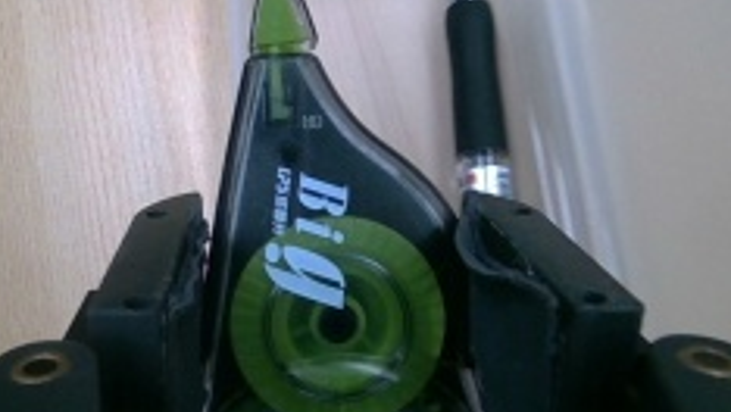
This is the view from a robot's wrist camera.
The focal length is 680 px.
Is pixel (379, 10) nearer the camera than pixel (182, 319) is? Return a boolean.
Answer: False
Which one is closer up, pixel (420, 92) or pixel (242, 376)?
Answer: pixel (242, 376)
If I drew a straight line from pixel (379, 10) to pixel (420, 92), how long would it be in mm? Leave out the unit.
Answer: 25
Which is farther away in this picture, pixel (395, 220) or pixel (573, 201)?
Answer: pixel (573, 201)
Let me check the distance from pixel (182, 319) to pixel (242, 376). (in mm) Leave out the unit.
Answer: 12
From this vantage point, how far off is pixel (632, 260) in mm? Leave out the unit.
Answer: 161
